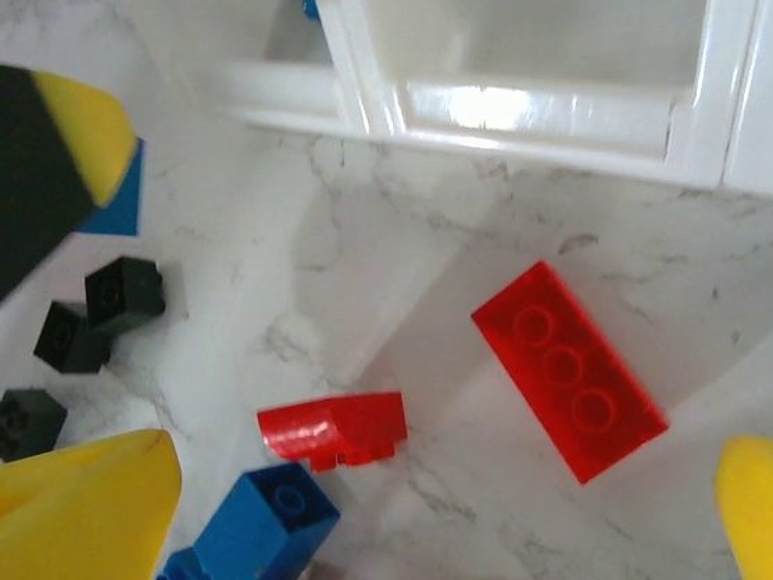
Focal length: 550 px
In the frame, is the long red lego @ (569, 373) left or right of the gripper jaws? right
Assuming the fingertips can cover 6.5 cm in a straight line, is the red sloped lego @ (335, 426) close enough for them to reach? nope
